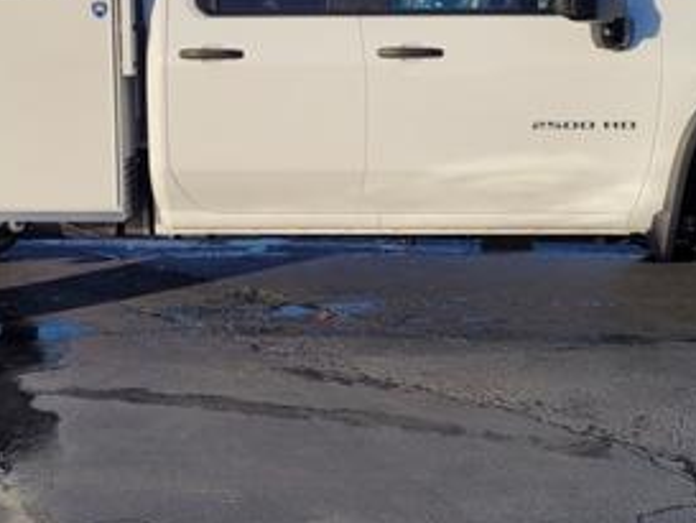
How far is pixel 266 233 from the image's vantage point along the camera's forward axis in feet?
20.8

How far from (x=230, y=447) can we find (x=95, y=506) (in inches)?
28.2

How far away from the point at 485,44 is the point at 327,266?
2637mm

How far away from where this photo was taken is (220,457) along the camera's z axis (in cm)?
492

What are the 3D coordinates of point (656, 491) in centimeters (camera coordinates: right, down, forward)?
(109, 80, 462)

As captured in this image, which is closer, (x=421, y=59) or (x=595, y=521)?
(x=595, y=521)

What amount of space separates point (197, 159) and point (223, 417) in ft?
4.41

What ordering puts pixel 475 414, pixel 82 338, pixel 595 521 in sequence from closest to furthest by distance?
pixel 595 521 → pixel 475 414 → pixel 82 338

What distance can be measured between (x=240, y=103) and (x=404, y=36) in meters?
0.84

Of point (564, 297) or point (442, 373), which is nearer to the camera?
point (442, 373)

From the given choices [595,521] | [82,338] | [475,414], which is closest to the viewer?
[595,521]

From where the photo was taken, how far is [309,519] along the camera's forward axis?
436cm

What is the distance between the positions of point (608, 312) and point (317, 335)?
1663 mm

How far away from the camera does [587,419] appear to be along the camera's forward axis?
5372mm

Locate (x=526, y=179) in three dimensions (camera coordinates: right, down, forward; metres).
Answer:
(0.86, -0.40, 6.15)

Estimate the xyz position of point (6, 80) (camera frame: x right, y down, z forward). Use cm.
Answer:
(-160, -85, 587)

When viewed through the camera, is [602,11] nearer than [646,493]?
No

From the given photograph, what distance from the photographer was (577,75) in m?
6.01

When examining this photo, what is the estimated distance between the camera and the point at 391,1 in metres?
6.00

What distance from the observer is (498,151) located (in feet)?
20.0

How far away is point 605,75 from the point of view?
6.02m

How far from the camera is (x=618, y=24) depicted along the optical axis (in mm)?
5931

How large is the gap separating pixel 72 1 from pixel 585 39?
2.42 m
